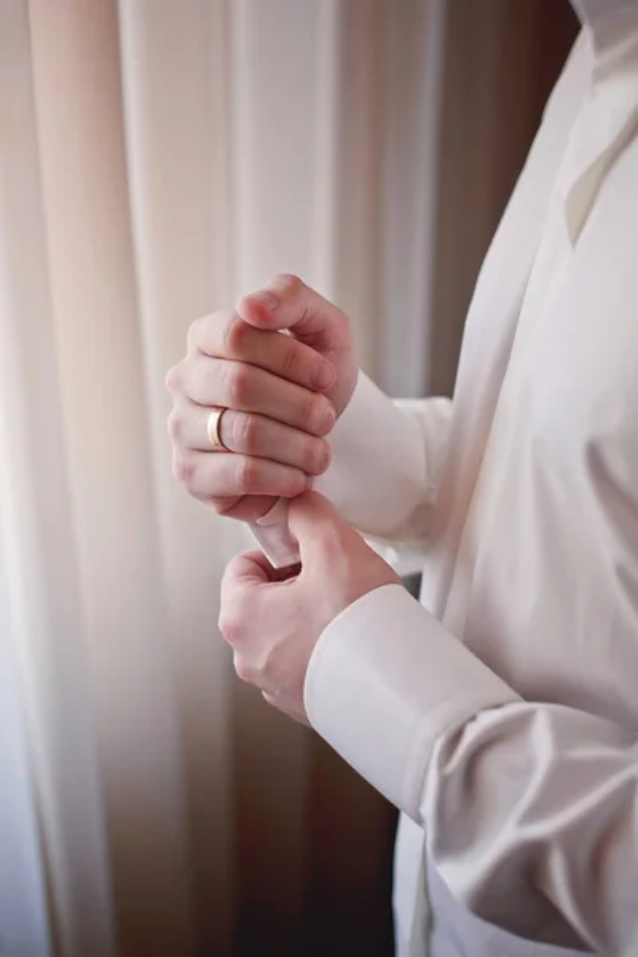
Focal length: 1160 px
Report the depth value at the shirt cuff at pixel (394, 691). Answer: 615 millimetres.
